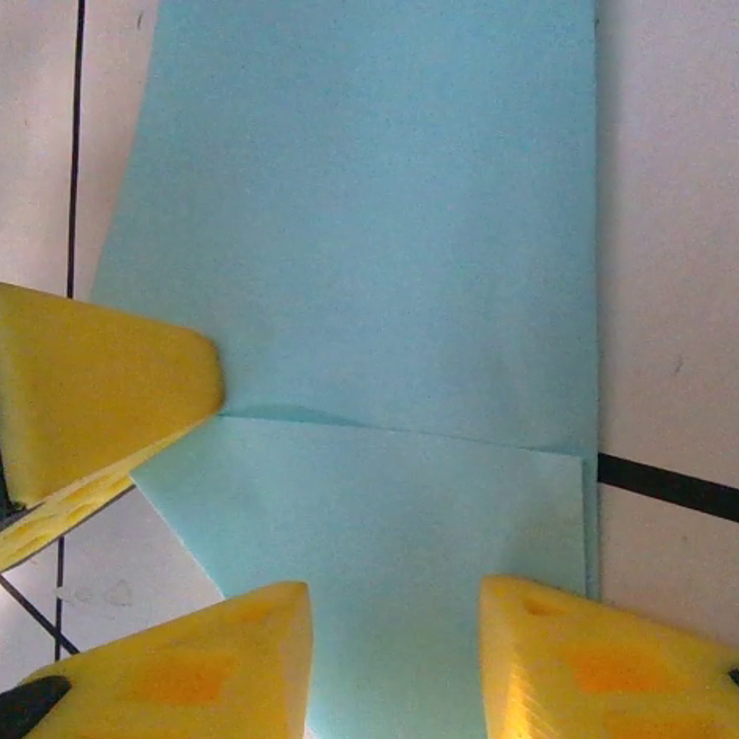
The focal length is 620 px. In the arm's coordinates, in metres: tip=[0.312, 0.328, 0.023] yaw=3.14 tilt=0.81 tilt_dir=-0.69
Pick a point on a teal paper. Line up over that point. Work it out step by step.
Teal paper: at (371, 516)
Going straight down, the gripper lands at: (434, 593)
Error right in the picture ≈ -0.012 m
Error up in the picture ≈ 0.012 m
Picture right, in the arm's axes = (cos(yaw), sin(yaw)) = (cos(3.14), sin(3.14)) = (-1.000, 0.002)
Picture up, in the arm's axes = (-sin(yaw), cos(yaw)) = (-0.002, -1.000)
Move = error right × picture right + error up × picture up = -0.012 × (-1.000, 0.002) + 0.012 × (-0.002, -1.000) = (0.012, -0.012) m
Goal = tip + move = (0.312, 0.328) + (0.012, -0.012) = (0.324, 0.316) m
Length of the move = √(0.012² + (-0.012)²) = 0.017 m
Lined up before moving (within 0.02 m)? 0.017 < 0.02, so yes
